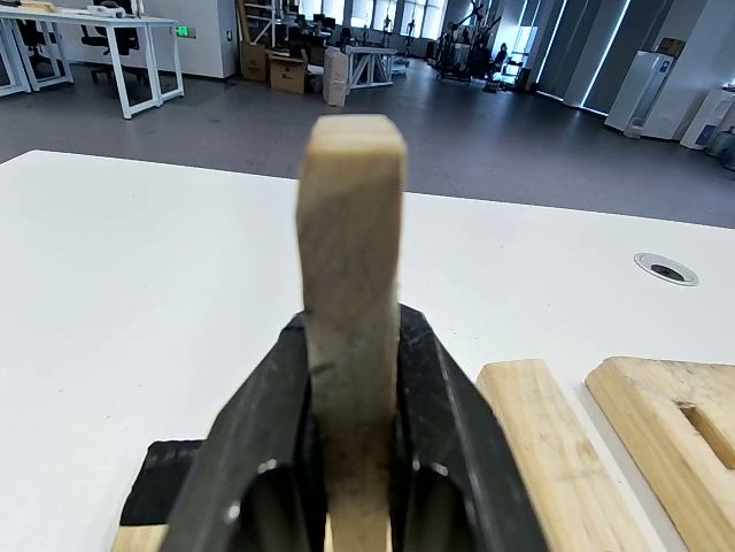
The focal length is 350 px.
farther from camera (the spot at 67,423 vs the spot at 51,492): spot at 67,423
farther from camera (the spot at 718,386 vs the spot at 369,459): spot at 718,386
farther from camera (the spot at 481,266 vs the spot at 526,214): spot at 526,214
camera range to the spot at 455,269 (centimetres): 31
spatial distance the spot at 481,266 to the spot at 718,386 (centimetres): 17
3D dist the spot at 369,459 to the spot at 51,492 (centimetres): 16
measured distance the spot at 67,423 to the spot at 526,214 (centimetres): 46
